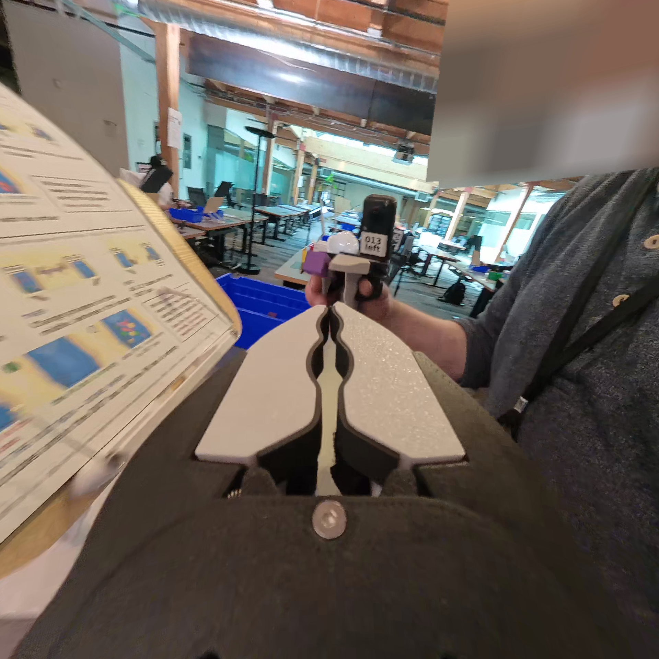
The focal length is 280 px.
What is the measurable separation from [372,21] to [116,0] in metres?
2.688

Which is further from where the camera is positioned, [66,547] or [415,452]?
[66,547]

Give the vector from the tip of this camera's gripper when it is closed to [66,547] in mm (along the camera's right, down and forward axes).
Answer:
(-252, 219, 121)

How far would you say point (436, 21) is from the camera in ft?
7.963

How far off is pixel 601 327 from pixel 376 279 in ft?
0.684

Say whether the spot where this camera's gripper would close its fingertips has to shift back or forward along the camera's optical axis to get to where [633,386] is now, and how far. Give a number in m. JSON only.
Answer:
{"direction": "forward", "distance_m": 0.058}

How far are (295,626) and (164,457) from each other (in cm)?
4.3

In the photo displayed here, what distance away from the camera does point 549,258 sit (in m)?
0.331

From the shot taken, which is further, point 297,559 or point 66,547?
point 66,547

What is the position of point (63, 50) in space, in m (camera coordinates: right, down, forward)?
(-4.548, -4.771, 4.724)

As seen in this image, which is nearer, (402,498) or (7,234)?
(402,498)

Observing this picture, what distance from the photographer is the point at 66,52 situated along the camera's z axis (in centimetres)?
474.0

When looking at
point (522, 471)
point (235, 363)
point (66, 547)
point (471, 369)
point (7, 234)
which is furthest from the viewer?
point (471, 369)

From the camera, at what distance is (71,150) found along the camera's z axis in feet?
0.955

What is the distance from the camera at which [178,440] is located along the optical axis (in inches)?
2.61

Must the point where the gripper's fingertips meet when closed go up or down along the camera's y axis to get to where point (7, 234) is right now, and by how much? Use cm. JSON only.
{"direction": "up", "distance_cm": 5.7}

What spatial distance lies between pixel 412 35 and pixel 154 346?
456.3 cm

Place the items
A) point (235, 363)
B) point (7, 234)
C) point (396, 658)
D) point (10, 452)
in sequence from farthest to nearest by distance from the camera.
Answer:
point (7, 234)
point (10, 452)
point (235, 363)
point (396, 658)

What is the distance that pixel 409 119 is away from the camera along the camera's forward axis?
363.3 cm

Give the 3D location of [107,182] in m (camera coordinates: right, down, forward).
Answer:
(-0.244, -0.162, 0.305)

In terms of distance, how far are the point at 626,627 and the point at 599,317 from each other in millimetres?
227

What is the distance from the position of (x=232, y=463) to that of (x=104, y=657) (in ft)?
0.098

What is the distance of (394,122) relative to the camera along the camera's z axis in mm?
3661

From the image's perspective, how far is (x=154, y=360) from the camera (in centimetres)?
25.0

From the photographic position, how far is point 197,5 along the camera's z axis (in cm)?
287.9

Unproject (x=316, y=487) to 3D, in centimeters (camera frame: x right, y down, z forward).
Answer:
(-1.8, 21.6, 37.7)

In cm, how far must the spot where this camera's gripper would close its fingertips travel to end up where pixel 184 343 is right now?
21.1
